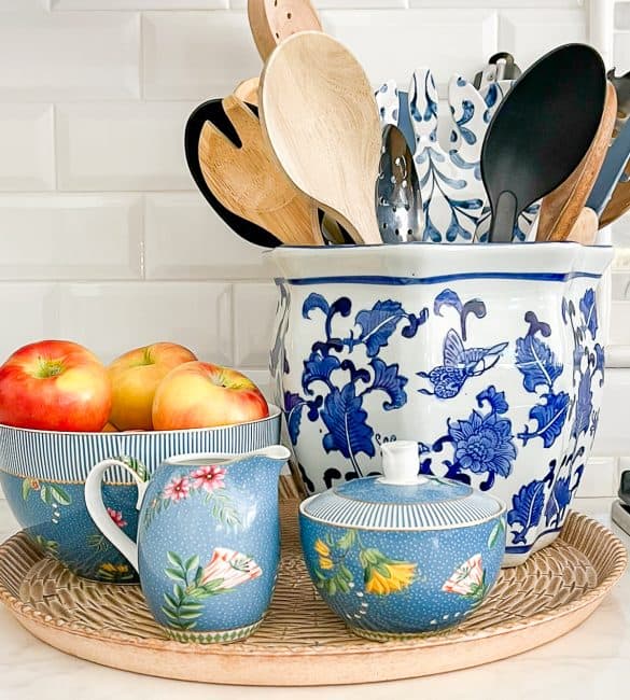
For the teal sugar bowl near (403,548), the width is 102 mm.
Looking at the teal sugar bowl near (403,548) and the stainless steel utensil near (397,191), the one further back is the stainless steel utensil.
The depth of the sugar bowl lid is 742 mm.
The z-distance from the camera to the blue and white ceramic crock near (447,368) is 819 mm.
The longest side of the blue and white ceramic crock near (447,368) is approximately 193 mm.
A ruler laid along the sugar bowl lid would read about 104 mm.
